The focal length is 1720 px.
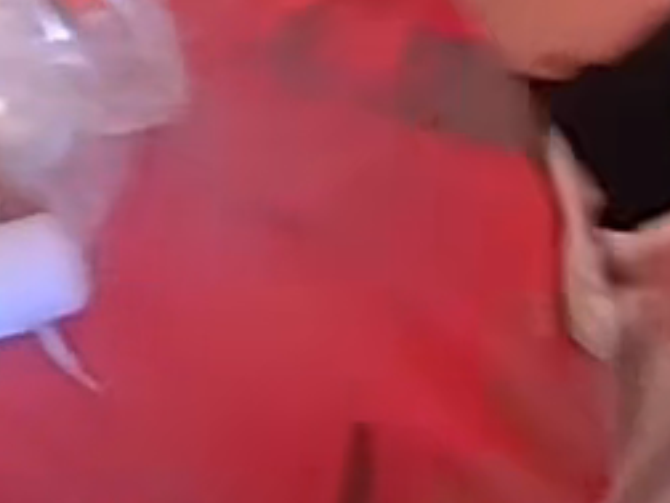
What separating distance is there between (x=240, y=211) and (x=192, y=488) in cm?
13.9

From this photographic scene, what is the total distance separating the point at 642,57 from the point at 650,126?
14mm

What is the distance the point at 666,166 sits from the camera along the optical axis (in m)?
0.315

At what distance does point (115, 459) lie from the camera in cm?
84.4

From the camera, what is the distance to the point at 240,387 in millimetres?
848

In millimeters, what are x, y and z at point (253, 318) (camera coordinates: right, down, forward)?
(-39, 32, 842)

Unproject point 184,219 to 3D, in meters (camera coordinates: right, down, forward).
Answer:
(-0.072, -0.015, 0.827)

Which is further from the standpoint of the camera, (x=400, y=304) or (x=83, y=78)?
(x=400, y=304)

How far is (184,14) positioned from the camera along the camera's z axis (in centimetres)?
80.8

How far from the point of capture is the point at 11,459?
0.832 metres

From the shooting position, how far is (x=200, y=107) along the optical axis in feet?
2.680

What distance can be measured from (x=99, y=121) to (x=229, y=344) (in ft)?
0.531

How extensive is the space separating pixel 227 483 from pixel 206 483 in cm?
1.0

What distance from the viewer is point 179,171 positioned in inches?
32.35

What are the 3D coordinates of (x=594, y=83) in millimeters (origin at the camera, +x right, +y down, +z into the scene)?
(47, -31, 311)

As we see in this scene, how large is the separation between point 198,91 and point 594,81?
20.34 inches

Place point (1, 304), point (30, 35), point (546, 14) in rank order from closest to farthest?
1. point (546, 14)
2. point (30, 35)
3. point (1, 304)

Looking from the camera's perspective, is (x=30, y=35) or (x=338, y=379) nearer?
(x=30, y=35)

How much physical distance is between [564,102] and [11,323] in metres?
0.512

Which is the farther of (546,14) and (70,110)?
(70,110)

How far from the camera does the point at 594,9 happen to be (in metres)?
0.297

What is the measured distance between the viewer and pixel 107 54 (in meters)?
0.726

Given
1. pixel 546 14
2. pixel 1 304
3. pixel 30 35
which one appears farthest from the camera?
pixel 1 304
